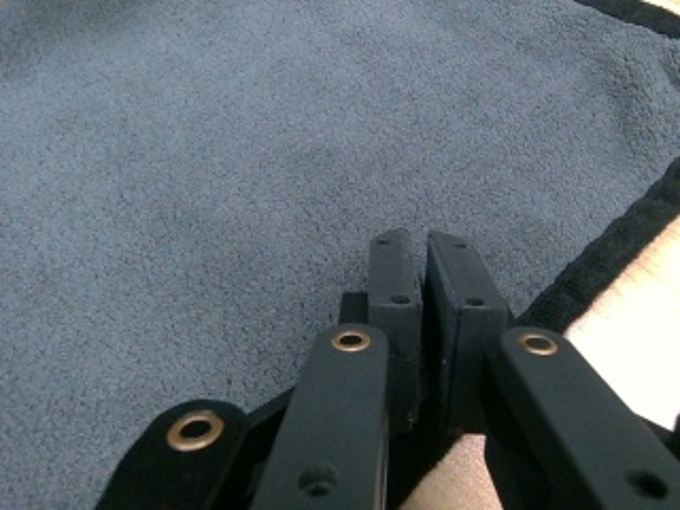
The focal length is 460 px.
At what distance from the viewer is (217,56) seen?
6.44 inches

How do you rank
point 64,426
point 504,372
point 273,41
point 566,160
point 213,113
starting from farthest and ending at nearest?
1. point 273,41
2. point 213,113
3. point 566,160
4. point 64,426
5. point 504,372

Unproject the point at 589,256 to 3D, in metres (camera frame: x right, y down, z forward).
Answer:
(0.055, 0.000, 0.096)

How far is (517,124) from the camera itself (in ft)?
0.420

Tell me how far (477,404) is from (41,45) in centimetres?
18.6

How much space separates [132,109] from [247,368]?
9.6 cm

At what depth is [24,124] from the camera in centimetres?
14.5

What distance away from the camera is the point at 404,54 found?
156 millimetres

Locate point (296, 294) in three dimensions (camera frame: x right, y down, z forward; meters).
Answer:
(-0.009, 0.008, 0.100)

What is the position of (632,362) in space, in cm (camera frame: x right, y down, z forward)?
(7.0, 2.6, 10.4)

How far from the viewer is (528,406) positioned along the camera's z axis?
0.057 meters

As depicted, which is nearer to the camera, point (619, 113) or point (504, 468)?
point (504, 468)

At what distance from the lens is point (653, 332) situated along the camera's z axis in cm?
10.7

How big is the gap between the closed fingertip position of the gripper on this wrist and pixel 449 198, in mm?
22

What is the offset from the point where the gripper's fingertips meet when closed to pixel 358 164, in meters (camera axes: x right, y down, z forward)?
(-0.014, -0.031, 0.012)

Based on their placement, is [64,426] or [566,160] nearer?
[64,426]

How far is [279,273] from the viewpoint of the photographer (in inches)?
4.02

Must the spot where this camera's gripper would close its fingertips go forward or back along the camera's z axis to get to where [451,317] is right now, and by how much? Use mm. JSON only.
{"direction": "back", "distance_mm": 37}

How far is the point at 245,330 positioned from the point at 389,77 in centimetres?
9.6

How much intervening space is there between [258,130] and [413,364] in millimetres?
87

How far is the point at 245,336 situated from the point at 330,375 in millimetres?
38

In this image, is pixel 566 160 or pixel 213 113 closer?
pixel 566 160

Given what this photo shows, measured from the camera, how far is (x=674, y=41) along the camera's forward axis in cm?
14.3

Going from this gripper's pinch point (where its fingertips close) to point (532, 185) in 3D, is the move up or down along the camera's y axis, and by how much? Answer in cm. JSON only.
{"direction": "up", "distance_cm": 2.4}

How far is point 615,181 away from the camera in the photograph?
0.111 m

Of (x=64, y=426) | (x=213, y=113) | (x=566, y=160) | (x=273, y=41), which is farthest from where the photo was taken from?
(x=273, y=41)
